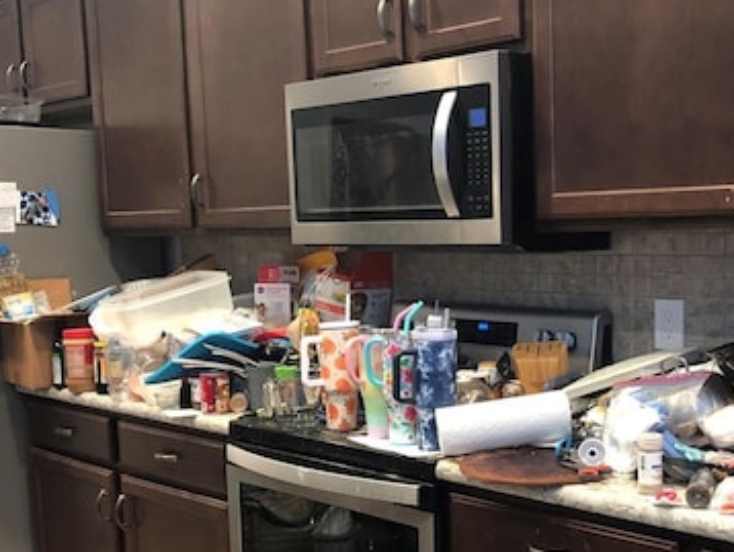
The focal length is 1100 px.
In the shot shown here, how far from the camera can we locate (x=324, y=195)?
9.02ft

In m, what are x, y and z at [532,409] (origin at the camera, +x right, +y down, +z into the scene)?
(0.31, 0.25, 2.06)

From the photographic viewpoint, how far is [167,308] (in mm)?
3170

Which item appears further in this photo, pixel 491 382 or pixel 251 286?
pixel 251 286

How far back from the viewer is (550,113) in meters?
2.28

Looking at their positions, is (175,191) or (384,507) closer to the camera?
(384,507)

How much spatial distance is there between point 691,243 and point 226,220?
136cm

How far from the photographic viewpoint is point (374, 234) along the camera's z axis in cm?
260

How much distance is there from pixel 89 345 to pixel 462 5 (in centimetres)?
154

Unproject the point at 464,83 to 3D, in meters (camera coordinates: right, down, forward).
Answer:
(0.21, -0.41, 2.34)

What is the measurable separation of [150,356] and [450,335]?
1.18m

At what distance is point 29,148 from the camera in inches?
138

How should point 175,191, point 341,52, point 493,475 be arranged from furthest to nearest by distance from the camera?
point 175,191 → point 341,52 → point 493,475

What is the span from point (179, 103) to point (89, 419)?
95cm

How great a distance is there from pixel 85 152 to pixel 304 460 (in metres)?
1.69

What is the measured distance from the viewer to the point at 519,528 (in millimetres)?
1946

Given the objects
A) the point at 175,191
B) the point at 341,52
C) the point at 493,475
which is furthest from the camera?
the point at 175,191

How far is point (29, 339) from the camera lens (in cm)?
333

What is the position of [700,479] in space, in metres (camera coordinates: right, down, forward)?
(0.54, 0.33, 1.73)

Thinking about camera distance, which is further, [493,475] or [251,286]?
[251,286]

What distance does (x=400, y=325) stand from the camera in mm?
2310

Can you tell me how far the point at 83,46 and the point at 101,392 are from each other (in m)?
1.16

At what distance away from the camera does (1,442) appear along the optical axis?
3.49 m
